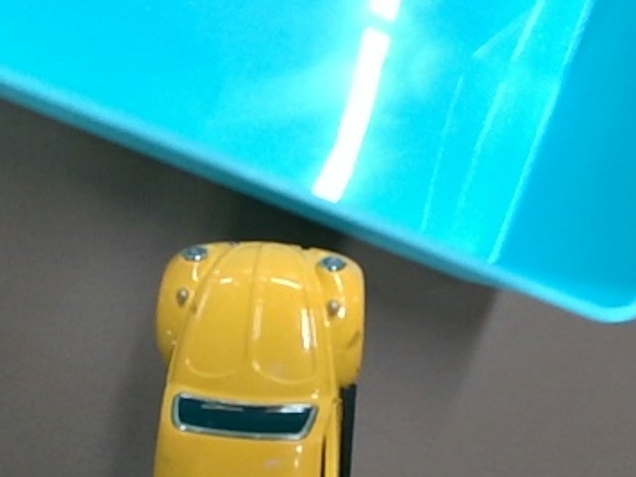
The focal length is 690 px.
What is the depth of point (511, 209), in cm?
28.5
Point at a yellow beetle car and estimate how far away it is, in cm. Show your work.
Position in the image: (258, 318)
Edge pixels: (155, 467), (339, 475)
Apparent size = sqrt((339 - 155)^2 + (475 - 467)^2) = 184 px
Real size: about 3.8 cm
Depth = focal length * real size / apparent size = 690 * 3.8 / 184 = 14.2 cm
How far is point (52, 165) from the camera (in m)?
0.271
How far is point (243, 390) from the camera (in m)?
0.143
